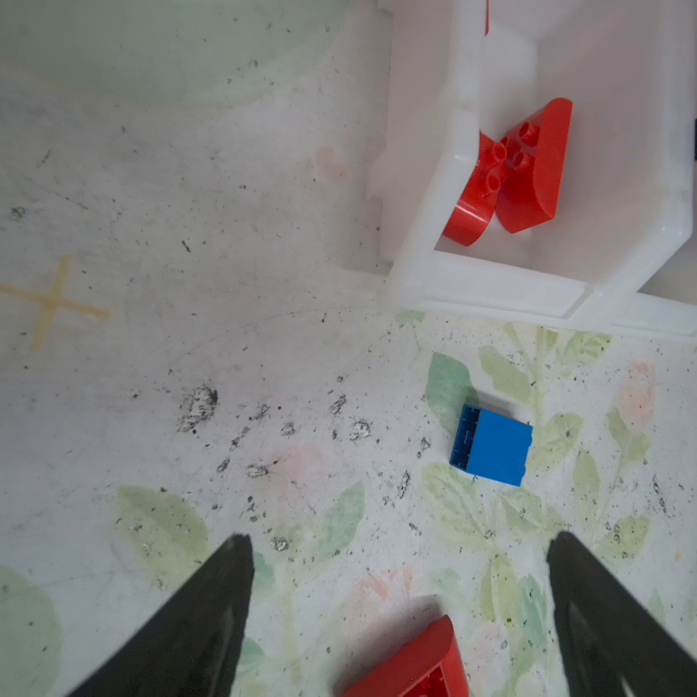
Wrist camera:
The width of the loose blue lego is 3.9cm.
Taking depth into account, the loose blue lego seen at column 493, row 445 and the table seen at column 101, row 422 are 16.6cm apart.
